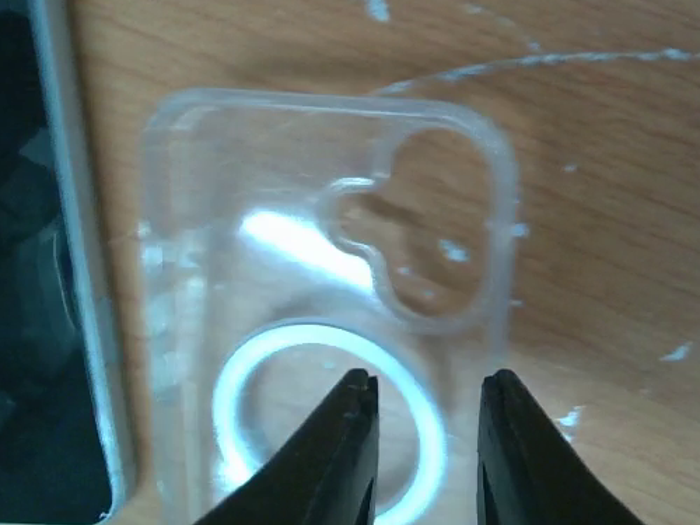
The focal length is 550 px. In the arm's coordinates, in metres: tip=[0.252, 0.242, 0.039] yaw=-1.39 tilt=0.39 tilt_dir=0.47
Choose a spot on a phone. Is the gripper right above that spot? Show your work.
Phone: at (53, 440)
Spot straight below the gripper: (450, 327)
Error right in the picture ≈ -0.101 m
Error up in the picture ≈ -0.031 m
Picture right, in the arm's axes = (cos(yaw), sin(yaw)) = (cos(-1.39), sin(-1.39)) = (0.180, -0.984)
Picture up, in the arm's axes = (-sin(yaw), cos(yaw)) = (0.984, 0.180)
Move = error right × picture right + error up × picture up = -0.101 × (0.180, -0.984) + (-0.031) × (0.984, 0.180) = (-0.049, 0.094) m
Target = tip + move = (0.252, 0.242) + (-0.049, 0.094) = (0.203, 0.336) m
Length of the move = √((-0.049)² + 0.094²) = 0.106 m
Lined up (within 0.02 m)? 0.106 ≥ 0.02, so no
